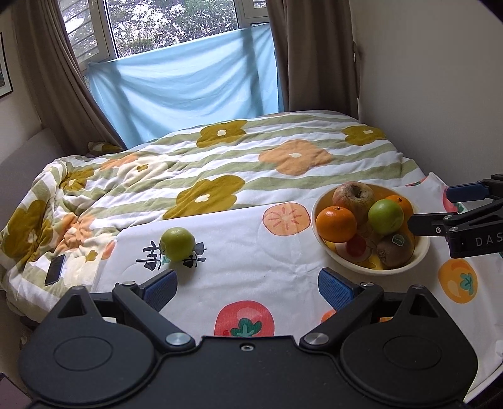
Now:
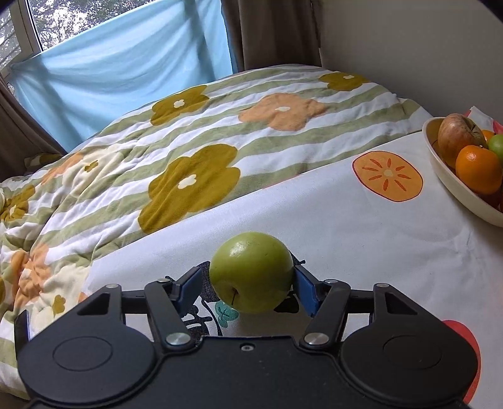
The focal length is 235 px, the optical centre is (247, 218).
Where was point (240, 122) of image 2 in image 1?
[258, 161]
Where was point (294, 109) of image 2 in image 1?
[303, 157]
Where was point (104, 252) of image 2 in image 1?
hidden
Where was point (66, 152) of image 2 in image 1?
[126, 147]
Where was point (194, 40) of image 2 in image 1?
[248, 75]
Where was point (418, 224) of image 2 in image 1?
[278, 250]
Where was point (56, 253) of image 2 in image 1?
[99, 223]
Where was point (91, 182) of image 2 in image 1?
[139, 180]
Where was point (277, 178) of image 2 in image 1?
hidden
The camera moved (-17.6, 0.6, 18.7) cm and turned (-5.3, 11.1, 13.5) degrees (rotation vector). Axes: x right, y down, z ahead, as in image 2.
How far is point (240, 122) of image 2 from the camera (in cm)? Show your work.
Same point in image 1: (258, 161)
Lens distortion: too large to triangulate
Depth ~ 70.0 cm
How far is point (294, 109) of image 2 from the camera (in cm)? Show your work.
Same point in image 1: (303, 157)
Lens distortion: too large to triangulate
Depth ~ 70.5 cm
